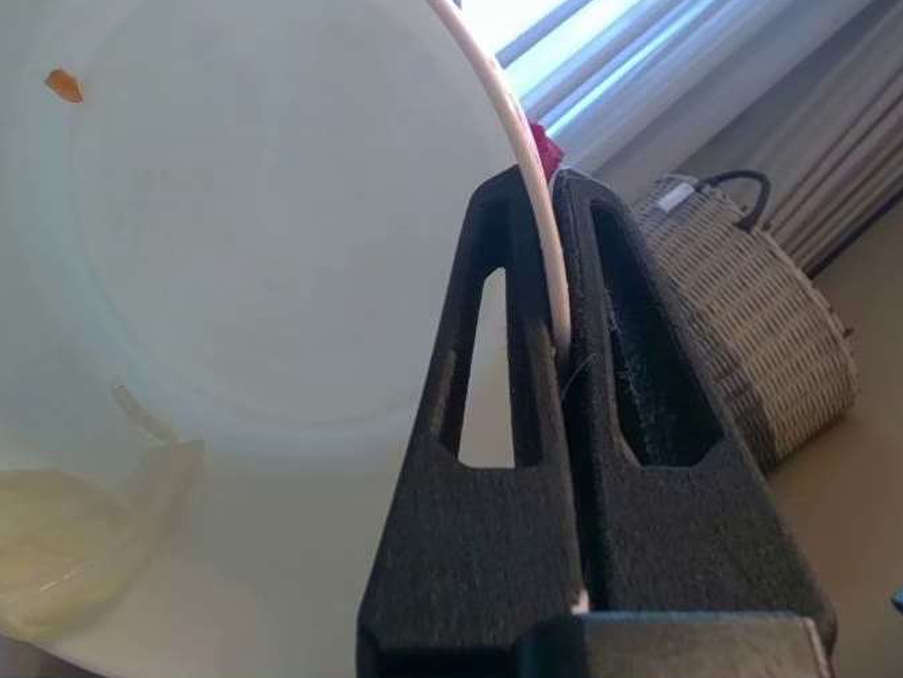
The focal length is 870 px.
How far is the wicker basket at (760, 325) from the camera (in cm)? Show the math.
Physical span ≈ 42.9 cm
Opposite edges: (681, 176), (817, 431)
Apparent span = sqrt((817 - 681)^2 + (431 - 176)^2) = 289 px
Distance = focal length * physical span / apparent span = 870 * 42.9 / 289 = 129.1 cm
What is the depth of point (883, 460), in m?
1.232
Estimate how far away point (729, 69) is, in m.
1.687
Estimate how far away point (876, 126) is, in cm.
163.8
